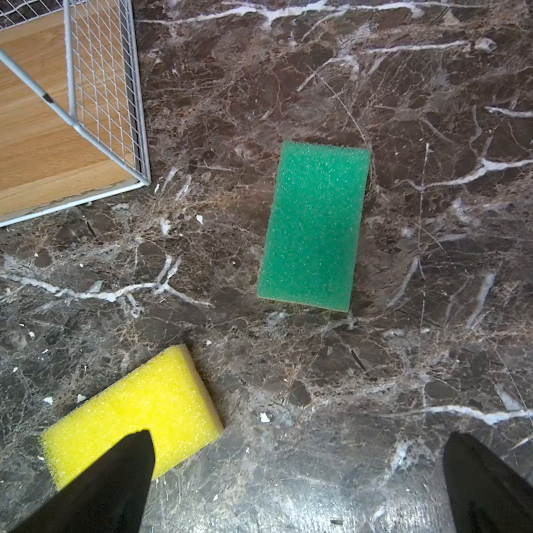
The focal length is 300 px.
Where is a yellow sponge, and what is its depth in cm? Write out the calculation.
Location: (160, 400)
Opposite edges: (55, 483), (203, 386)
Size in the image = √((203 - 55)² + (483 - 386)²) = 177 px
Real size ≈ 12.1 cm
Distance from the camera = focal length × real size / size in the image = 300 × 12.1 / 177 = 20.5 cm
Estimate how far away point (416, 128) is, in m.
0.248
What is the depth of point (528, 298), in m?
0.216
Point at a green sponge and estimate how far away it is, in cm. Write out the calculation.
Location: (313, 230)
Opposite edges: (302, 303), (325, 146)
Size in the image = √((325 - 302)² + (303 - 146)²) = 159 px
Real size ≈ 11.4 cm
Distance from the camera = focal length × real size / size in the image = 300 × 11.4 / 159 = 21.5 cm
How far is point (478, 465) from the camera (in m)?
0.077
